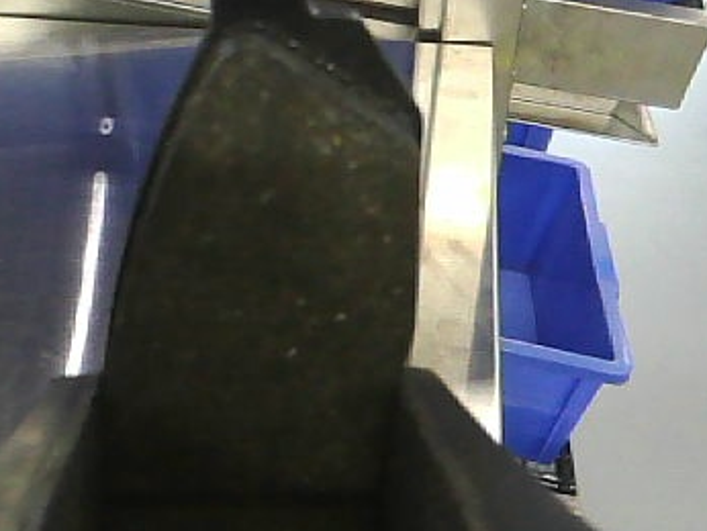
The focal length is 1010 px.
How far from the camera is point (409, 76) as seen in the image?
0.618 metres

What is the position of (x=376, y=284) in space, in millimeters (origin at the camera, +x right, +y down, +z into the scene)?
(3, 2, 113)

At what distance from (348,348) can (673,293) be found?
1604mm

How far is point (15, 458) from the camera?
97 millimetres

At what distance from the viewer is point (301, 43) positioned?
10.3cm

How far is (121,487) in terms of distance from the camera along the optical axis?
11.9cm

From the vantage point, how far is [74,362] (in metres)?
0.432

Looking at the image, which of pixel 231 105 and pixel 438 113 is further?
pixel 438 113

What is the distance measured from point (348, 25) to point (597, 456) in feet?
4.491

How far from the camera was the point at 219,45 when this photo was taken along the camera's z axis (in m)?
0.100

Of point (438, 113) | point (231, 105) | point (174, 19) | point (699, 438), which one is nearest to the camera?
point (231, 105)

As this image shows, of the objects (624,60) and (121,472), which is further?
(624,60)

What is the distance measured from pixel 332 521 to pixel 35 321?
352 millimetres

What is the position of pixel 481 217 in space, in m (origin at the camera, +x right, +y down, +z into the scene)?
(0.064, -0.025, 0.523)

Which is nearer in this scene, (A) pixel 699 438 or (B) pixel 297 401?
(B) pixel 297 401

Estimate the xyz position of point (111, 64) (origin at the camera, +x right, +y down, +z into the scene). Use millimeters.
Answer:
(-152, -127, 620)

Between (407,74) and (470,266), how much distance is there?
0.175 metres

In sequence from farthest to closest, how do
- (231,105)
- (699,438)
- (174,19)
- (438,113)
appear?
1. (699,438)
2. (174,19)
3. (438,113)
4. (231,105)

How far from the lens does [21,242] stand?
1.599ft

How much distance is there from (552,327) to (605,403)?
0.336m

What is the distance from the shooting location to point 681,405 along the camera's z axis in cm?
148.8

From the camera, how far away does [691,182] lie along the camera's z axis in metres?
1.832
